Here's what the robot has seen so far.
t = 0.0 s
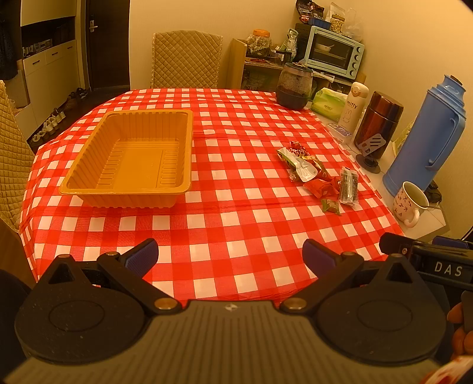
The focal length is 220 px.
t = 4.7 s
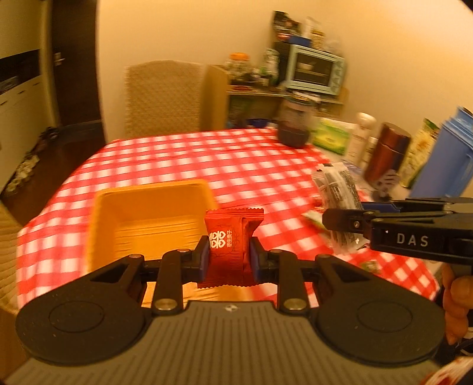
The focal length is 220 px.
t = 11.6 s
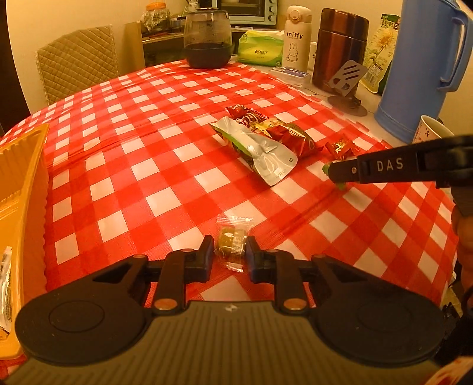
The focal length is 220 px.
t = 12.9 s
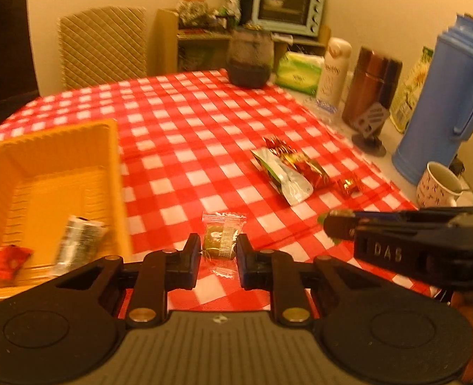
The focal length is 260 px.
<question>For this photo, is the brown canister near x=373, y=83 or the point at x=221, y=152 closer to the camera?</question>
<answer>the point at x=221, y=152</answer>
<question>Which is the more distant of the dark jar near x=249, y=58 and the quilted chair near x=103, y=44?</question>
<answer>the quilted chair</answer>
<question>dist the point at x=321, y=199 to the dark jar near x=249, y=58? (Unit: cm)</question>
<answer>43.7 cm</answer>
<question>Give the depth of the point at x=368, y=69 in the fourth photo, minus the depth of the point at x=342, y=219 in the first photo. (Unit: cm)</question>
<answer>11.1 cm</answer>
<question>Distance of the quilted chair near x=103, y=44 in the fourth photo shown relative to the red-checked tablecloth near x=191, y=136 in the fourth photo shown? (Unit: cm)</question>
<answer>94.2 cm</answer>
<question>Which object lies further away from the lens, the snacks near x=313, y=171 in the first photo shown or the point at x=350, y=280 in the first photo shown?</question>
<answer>the snacks near x=313, y=171 in the first photo shown</answer>
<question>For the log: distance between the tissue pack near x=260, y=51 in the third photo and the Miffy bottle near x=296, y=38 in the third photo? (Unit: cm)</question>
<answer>13.8 cm</answer>
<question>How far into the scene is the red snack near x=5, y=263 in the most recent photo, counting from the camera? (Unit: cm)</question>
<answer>19.5 cm</answer>
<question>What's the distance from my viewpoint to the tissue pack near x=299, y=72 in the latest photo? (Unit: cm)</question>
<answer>69.7 cm</answer>
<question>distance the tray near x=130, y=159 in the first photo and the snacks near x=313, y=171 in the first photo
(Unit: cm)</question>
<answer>39.5 cm</answer>
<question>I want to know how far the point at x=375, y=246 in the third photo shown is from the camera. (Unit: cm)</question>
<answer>16.8 cm</answer>
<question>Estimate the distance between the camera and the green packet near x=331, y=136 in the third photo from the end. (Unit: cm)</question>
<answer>74.1 cm</answer>
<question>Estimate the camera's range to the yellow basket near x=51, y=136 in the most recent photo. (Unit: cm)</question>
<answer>31.8 cm</answer>
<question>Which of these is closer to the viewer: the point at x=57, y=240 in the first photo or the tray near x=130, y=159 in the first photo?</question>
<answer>the point at x=57, y=240 in the first photo</answer>
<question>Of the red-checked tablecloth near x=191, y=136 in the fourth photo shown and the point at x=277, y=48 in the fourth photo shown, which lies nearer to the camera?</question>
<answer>the red-checked tablecloth near x=191, y=136 in the fourth photo shown</answer>
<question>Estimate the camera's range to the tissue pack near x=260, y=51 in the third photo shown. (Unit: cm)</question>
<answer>53.8 cm</answer>
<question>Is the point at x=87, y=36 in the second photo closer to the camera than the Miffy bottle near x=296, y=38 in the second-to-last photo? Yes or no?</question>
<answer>no</answer>
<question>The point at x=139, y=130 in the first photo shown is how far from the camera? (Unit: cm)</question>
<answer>48.6 cm</answer>
